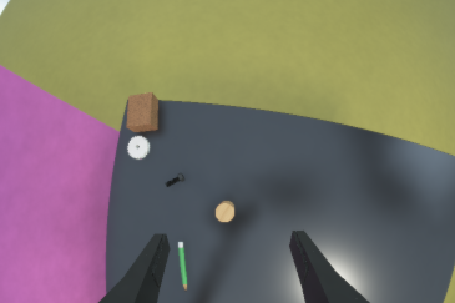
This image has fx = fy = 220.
From the wrist camera, does the gear show up left or right of the gripper?
Answer: left
Need to align with the pen: what's my horizontal and vertical correction? (in centimetres) Use signs: + is right and down.
Answer: [-8.7, 21.9]
The gripper must shift which way to line up with the box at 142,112, left or right?
Answer: left
In gripper-forward terms, how far away is the bolt from the tips? (in centimetres)
Answer: 23.7
What planar nudge makes the fingers point straight at the point at 320,126? (in centimetres) Count right and down as positive.
Answer: [19.6, -1.7]
How far past the fingertips, in the pointing direction, is the gear? (in centimetres)
Answer: 27.3
How far are the fingers' ends from the cylinder? (in centimetres)
Answer: 16.2
